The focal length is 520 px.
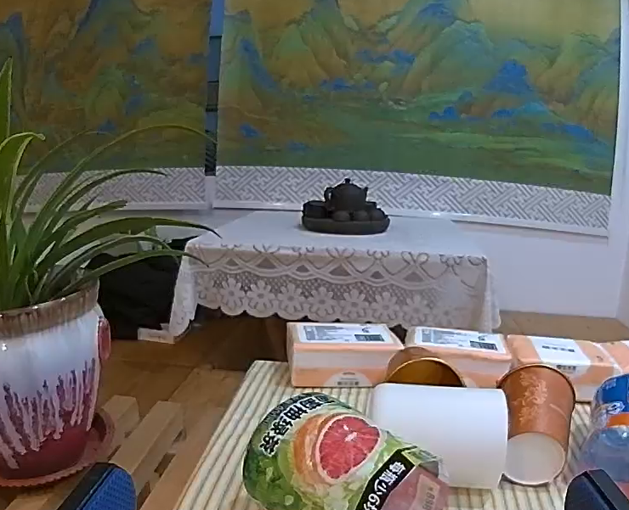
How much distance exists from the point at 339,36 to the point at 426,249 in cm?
96.9

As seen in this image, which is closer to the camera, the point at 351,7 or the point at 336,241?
the point at 336,241

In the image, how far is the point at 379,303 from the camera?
119.3 centimetres

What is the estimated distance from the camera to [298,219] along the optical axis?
1614 mm

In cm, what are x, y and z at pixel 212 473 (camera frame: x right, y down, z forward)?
(-7.8, 16.1, 36.1)

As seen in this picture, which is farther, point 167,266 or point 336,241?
point 167,266

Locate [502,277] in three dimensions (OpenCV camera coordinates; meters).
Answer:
(0.699, 0.074, 1.859)

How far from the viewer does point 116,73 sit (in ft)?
6.092

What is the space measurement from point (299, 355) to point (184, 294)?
78.3 centimetres

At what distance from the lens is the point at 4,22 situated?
6.115 ft

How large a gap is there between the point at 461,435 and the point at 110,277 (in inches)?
54.16

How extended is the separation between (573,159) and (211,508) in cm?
182.8

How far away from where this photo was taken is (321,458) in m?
0.264

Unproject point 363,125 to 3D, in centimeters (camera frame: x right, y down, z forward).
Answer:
(16.8, -46.4, 181.6)

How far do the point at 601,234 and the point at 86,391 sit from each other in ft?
6.243

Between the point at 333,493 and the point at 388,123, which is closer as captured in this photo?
the point at 333,493

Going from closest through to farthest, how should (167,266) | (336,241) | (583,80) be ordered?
(336,241)
(167,266)
(583,80)

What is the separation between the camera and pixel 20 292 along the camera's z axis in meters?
0.352

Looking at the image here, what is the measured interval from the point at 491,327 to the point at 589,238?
91.3cm

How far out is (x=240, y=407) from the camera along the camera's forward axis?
1.540ft

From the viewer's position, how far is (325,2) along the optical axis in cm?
174.1

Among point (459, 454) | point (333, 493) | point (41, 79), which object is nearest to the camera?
point (333, 493)

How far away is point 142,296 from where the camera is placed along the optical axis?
144.9cm
